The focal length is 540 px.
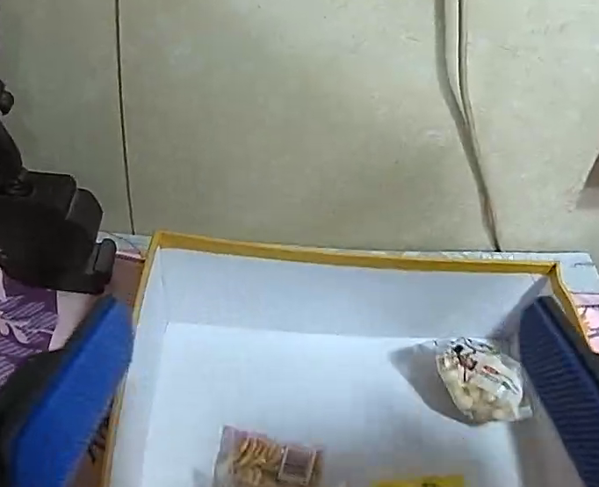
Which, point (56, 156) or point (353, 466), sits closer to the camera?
point (353, 466)

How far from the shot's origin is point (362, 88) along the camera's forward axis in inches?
17.07

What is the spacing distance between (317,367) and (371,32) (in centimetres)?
28.4

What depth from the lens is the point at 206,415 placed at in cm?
42.0

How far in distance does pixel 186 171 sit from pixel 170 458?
0.256 metres

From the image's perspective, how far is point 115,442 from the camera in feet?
0.925

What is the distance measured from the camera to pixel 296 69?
0.418 metres

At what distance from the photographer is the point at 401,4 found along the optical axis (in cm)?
37.9

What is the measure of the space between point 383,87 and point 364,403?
0.268 m

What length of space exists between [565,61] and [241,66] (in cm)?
28.5

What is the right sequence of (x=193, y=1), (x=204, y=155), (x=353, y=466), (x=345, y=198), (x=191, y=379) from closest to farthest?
(x=193, y=1) → (x=353, y=466) → (x=191, y=379) → (x=204, y=155) → (x=345, y=198)

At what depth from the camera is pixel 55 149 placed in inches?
18.32

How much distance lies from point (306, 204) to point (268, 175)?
0.053 meters

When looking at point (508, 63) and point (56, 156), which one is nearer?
point (508, 63)

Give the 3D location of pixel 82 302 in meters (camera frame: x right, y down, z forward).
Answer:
(-0.202, 0.061, 0.476)

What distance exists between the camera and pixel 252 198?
1.703 feet

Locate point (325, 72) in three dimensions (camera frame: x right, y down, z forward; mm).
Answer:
(21, -138, 421)

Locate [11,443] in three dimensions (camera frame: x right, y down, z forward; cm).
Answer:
(-4.9, 3.6, 7.9)

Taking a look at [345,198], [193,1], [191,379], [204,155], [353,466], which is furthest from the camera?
[345,198]

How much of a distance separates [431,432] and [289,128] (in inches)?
11.40

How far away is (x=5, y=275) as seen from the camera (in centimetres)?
47.4

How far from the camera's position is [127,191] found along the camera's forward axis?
1.662ft

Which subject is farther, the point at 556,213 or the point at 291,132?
the point at 556,213
